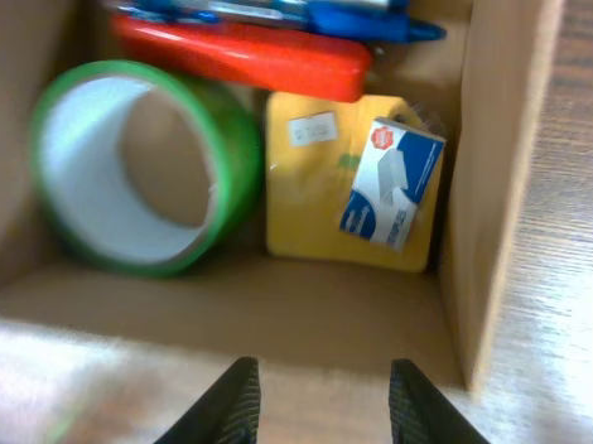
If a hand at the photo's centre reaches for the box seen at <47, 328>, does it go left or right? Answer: left
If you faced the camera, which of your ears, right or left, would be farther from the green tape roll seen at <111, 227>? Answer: left
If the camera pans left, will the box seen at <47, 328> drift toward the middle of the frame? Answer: yes
